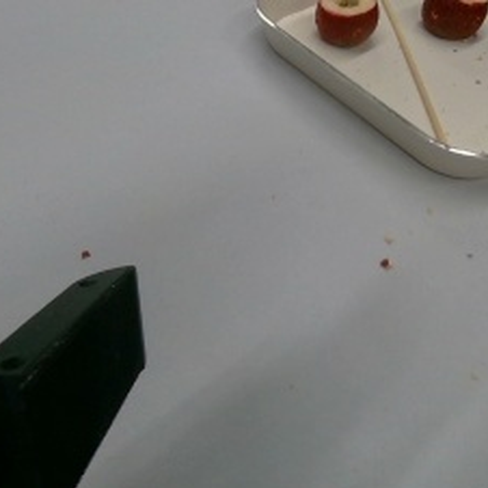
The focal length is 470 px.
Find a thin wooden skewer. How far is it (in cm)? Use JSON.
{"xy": [432, 115], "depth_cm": 20.2}
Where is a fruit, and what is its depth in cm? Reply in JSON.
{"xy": [344, 29], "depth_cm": 21.6}
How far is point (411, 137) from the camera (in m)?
0.179
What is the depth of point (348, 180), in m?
0.183
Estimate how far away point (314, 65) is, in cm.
20.2
